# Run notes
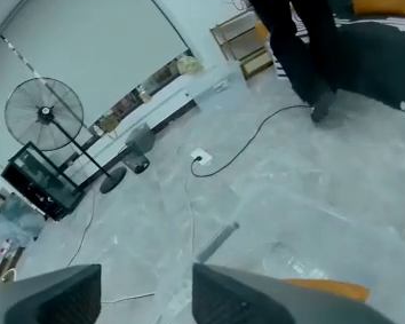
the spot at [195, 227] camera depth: 84 centimetres
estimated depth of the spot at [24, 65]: 130 centimetres
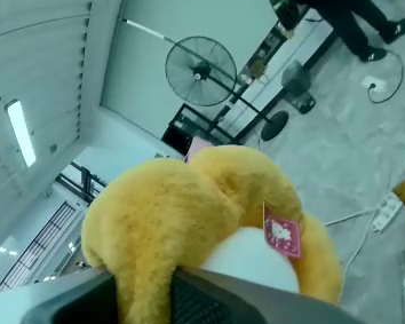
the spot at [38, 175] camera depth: 242 centimetres
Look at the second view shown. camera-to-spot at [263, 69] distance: 226 centimetres
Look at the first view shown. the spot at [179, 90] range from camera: 200 centimetres
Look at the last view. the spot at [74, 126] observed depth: 306 centimetres
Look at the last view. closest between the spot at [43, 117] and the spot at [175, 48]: The spot at [175, 48]
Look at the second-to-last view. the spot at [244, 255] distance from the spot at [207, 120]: 129 centimetres
